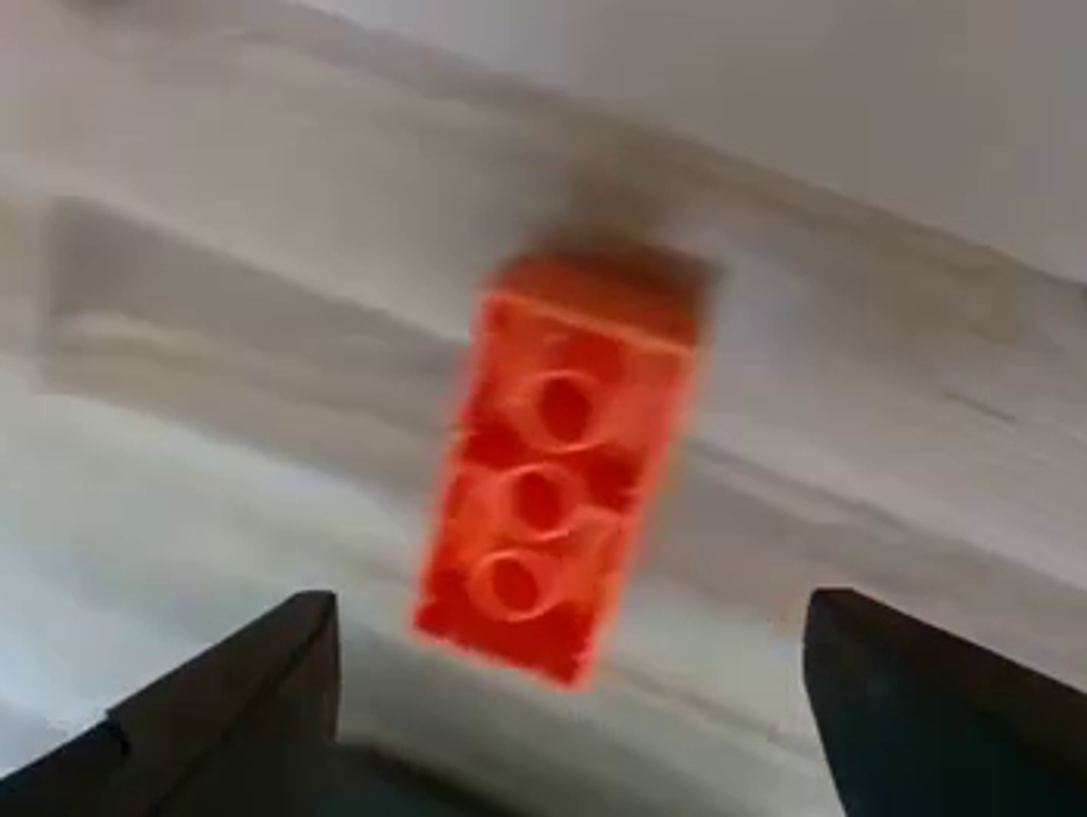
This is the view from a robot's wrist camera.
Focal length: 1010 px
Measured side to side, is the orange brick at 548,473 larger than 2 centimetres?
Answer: Yes.
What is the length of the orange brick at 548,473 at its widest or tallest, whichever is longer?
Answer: 6.8 centimetres.
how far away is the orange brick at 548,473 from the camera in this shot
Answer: 14.8 centimetres.
